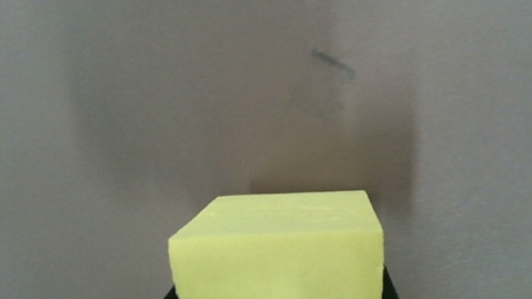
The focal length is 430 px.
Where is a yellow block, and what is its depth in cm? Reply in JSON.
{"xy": [278, 273], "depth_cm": 12.1}
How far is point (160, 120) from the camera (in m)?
0.188
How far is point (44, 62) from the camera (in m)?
0.190
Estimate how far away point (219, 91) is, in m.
0.183
